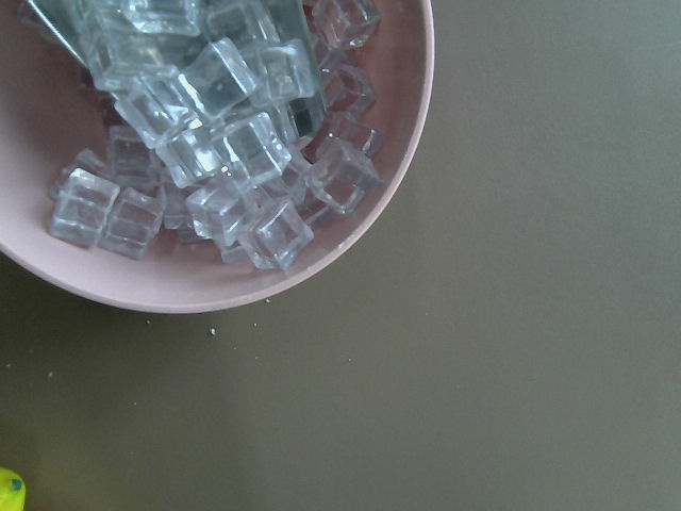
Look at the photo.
the surface at 14,440 observed depth = 29.7 cm
closer one (the surface at 362,141, the surface at 430,379) = the surface at 362,141
the surface at 264,445 vs the surface at 67,178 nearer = the surface at 67,178
the surface at 362,141 → the surface at 14,440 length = 27.5 cm
the surface at 448,273 distance from viewpoint = 30.2 cm
